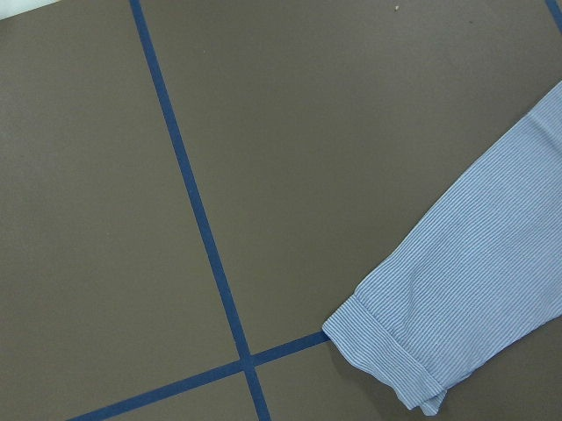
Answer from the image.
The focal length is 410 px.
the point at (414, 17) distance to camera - 40.6cm
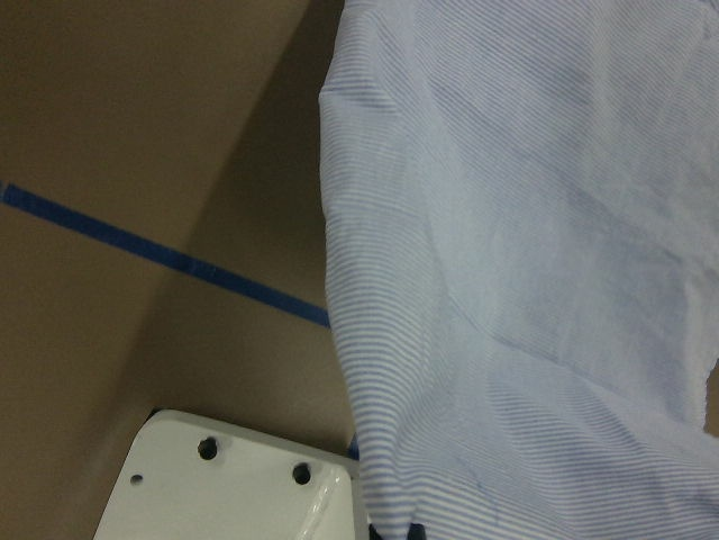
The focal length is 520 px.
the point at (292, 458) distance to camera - 29.3cm
